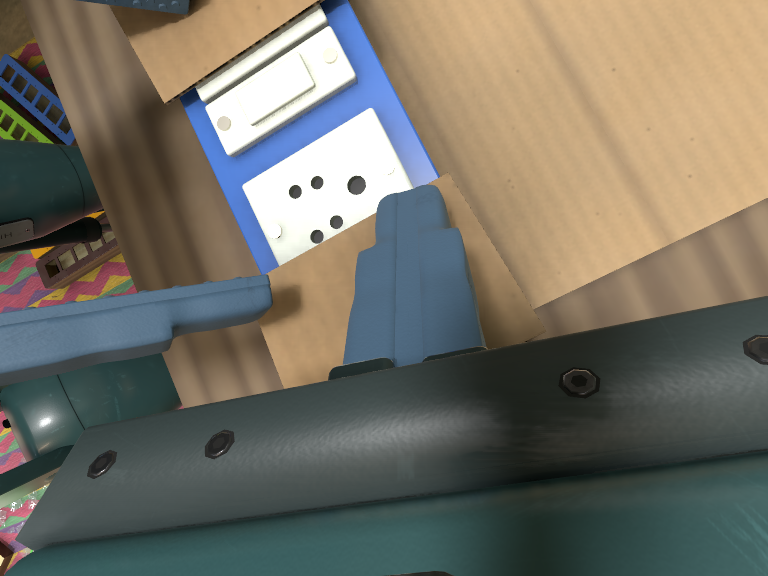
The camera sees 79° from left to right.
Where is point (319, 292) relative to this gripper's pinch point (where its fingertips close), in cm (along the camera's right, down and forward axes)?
(-3.3, 2.5, 1.3)

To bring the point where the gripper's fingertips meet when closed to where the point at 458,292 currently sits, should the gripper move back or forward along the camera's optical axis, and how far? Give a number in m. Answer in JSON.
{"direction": "back", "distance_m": 0.053}

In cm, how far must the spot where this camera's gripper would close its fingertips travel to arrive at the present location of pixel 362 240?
2.1

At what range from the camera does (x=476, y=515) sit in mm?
48

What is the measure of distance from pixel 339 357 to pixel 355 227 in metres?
0.046

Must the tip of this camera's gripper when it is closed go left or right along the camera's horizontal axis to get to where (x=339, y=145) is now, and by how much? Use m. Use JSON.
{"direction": "left", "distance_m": 0.026}

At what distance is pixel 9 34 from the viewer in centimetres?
129.8

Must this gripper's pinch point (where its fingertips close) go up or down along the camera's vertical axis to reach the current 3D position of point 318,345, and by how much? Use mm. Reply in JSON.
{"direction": "down", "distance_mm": 43}

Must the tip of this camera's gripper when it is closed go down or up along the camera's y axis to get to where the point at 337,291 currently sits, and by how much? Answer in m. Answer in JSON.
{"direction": "down", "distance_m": 0.024}

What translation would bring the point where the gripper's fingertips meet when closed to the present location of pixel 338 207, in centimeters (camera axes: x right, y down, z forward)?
(-2.7, -0.6, 1.9)

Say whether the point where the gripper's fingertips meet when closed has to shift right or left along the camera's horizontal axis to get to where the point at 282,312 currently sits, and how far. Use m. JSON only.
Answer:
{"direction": "left", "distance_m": 0.046}

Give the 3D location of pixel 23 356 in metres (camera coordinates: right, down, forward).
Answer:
(-0.084, 0.016, 0.108)

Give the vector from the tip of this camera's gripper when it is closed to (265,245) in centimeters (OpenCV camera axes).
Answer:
(-5.6, 0.7, 3.1)

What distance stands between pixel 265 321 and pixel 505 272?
86 mm

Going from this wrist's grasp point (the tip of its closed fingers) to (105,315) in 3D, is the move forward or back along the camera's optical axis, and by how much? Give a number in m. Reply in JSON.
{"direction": "back", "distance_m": 0.032}

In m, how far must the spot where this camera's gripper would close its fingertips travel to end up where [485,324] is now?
0.042

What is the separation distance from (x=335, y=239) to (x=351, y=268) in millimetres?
12

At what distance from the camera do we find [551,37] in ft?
0.677

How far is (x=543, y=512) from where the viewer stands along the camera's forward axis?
4.6 centimetres

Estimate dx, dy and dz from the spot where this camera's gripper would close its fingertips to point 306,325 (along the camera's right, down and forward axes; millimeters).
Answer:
(-38, 36, 14)
